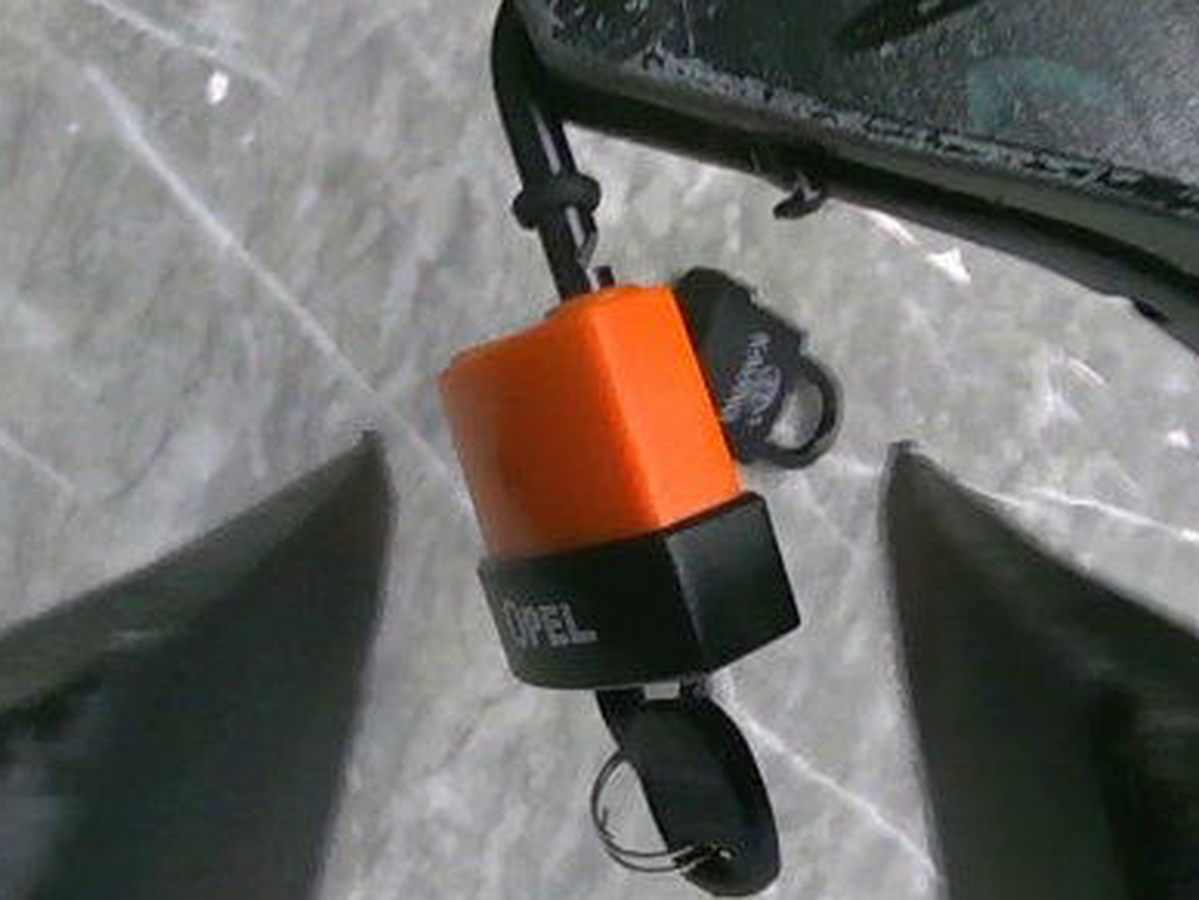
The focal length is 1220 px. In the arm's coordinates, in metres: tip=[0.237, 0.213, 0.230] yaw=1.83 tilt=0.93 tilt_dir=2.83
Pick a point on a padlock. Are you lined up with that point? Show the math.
Padlock: at (588, 468)
Where the gripper would land if lowered straight down: (628, 487)
Offset right in the image: about -0.013 m
Offset up in the image: about 0.006 m
Image right, in the arm's axes = (cos(yaw), sin(yaw)) = (cos(1.83), sin(1.83)) = (-0.256, 0.967)
Image up, in the arm's axes = (-sin(yaw), cos(yaw)) = (-0.967, -0.256)
Move = offset right * image right + offset up * image up = -0.013 * (-0.256, 0.967) + 0.006 * (-0.967, -0.256) = (-0.002, -0.014) m
Goal = tip + move = (0.237, 0.213) + (-0.002, -0.014) = (0.235, 0.199) m
Length of the move = sqrt((-0.002)^2 + (-0.014)^2) = 0.014 m
Lined up (within 0.02 m)? 0.014 < 0.02, so yes
